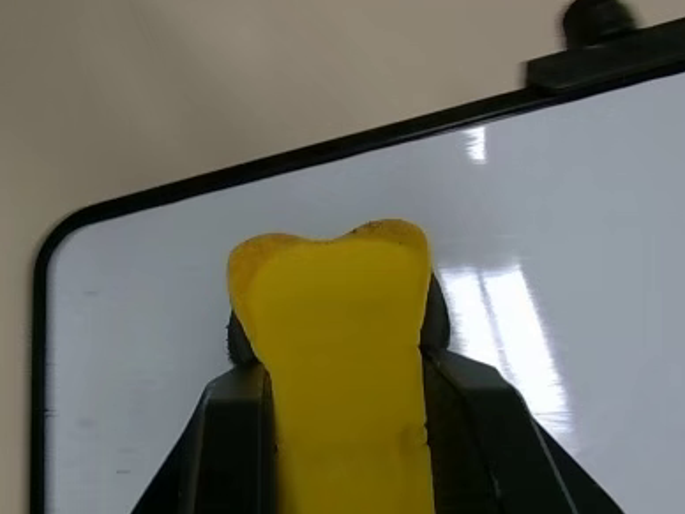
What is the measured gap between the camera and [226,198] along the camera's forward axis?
136 mm

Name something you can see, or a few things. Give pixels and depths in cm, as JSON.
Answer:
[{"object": "yellow eraser", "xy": [348, 481], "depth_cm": 8.4}]

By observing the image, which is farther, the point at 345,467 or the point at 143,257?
the point at 143,257

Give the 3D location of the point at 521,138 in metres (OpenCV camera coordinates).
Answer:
(0.032, -0.021, 0.131)

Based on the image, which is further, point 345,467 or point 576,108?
point 576,108

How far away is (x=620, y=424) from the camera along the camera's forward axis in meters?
0.108

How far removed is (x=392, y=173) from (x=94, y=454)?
0.243ft

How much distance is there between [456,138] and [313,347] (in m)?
0.058

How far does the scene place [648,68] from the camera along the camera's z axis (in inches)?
5.21

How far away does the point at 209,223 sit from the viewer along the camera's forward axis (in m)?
0.134

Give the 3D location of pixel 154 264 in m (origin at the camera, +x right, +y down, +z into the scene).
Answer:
(-0.036, 0.001, 0.132)

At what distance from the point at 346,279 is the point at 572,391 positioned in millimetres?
42

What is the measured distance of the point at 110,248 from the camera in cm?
13.5

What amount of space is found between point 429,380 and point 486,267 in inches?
1.48

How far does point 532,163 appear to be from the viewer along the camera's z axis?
12.9 centimetres

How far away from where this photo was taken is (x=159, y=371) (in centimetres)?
12.2

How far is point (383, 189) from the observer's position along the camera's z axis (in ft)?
0.431

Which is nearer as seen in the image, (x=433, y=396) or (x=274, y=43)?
(x=433, y=396)
